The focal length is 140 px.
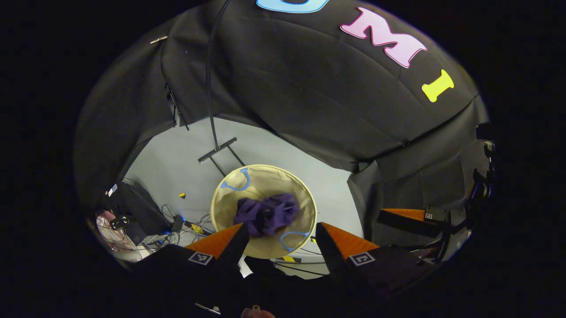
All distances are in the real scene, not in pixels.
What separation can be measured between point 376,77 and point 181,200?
4.159 feet

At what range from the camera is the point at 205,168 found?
82.5cm

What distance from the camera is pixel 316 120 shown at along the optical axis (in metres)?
0.766

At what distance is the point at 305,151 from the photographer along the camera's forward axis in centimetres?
106.9

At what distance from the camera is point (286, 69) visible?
1.703 ft

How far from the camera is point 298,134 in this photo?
928mm

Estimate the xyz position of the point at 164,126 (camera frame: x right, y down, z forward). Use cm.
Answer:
(-92.8, -29.9, 78.6)

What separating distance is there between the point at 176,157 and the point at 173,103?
46.0 cm

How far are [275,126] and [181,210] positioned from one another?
0.866 m

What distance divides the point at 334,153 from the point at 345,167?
0.226m

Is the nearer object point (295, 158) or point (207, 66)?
point (207, 66)

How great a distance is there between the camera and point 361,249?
69mm

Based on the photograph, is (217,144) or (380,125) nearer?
(380,125)

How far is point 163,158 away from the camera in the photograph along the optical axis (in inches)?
29.06

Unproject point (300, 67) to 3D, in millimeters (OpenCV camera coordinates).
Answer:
(77, -462, 492)

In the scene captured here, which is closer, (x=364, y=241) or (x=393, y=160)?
(x=364, y=241)

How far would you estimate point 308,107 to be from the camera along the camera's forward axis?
0.697 m

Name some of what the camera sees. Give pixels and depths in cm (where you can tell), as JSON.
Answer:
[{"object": "purple clothes", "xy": [266, 214]}, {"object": "pale floor", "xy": [177, 163], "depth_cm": 76.6}]
